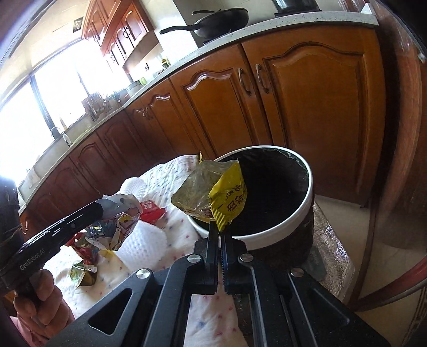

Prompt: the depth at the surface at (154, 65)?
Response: Roughly 1404 mm from the viewpoint.

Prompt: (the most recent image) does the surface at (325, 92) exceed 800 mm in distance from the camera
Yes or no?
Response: No.

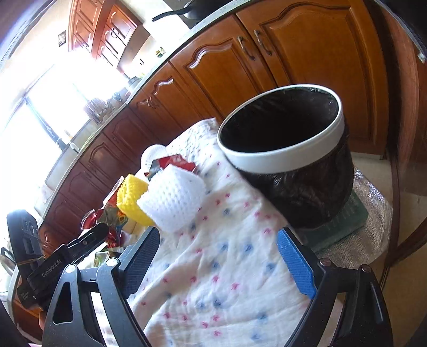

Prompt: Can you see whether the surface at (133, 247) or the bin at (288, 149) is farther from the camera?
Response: Probably the bin at (288, 149).

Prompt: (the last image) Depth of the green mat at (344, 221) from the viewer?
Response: Estimated at 269 mm.

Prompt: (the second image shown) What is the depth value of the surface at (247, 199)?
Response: It's about 184 mm away.

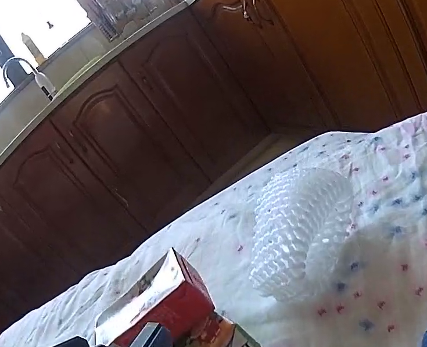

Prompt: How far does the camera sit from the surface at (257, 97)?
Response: Roughly 1480 mm from the viewpoint.

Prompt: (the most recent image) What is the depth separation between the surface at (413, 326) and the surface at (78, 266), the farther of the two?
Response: It's 1350 mm farther away.

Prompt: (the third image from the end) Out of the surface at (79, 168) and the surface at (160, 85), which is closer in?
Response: It's the surface at (160, 85).

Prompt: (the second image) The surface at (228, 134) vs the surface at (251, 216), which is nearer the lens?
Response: The surface at (251, 216) is closest.

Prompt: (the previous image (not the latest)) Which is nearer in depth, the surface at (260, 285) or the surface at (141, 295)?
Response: Going with the surface at (260, 285).

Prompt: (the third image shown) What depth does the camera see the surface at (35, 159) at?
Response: I'd estimate 1372 mm.

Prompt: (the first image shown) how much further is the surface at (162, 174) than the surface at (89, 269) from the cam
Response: 189 mm more distance.

